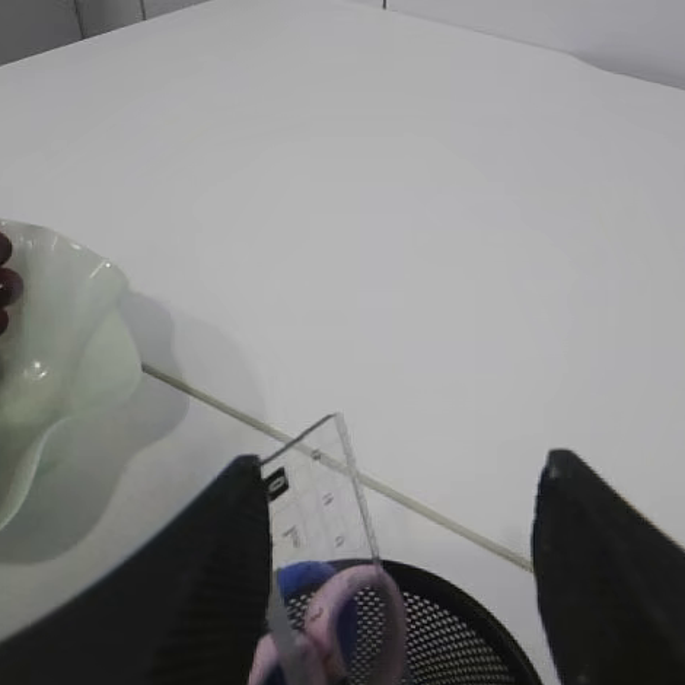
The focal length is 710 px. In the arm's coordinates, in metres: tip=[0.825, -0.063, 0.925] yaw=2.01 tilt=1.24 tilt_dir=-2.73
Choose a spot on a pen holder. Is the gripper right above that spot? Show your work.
Pen holder: pixel (448, 642)
Spot straight below the gripper: (376, 626)
Offset right in the picture: about 0.019 m
Offset up in the picture: about 0.002 m
Picture right, in the arm's axes = (cos(yaw), sin(yaw)) = (cos(2.01), sin(2.01)) = (-0.425, 0.905)
Picture up, in the arm's axes = (-sin(yaw), cos(yaw)) = (-0.905, -0.425)
Move = offset right * picture right + offset up * picture up = 0.019 * (-0.425, 0.905) + 0.002 * (-0.905, -0.425) = (-0.010, 0.016) m
Goal = tip + move = (0.825, -0.063) + (-0.010, 0.016) = (0.815, -0.047) m
Length of the move = sqrt((-0.010)^2 + 0.016^2) = 0.019 m
Lined up (within 0.02 m)? 0.019 < 0.02, so yes
